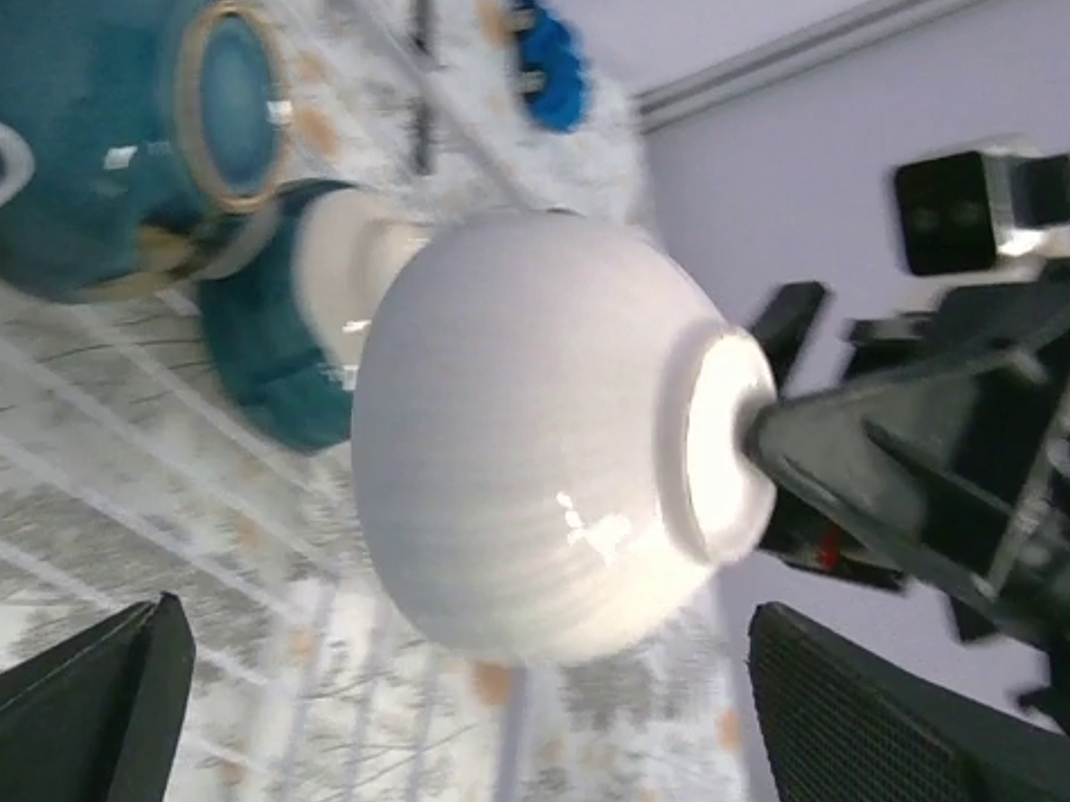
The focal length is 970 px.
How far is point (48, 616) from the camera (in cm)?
33.2
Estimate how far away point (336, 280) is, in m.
0.36
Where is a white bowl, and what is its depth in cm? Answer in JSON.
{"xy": [559, 395], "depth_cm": 20.3}
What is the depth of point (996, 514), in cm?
25.2
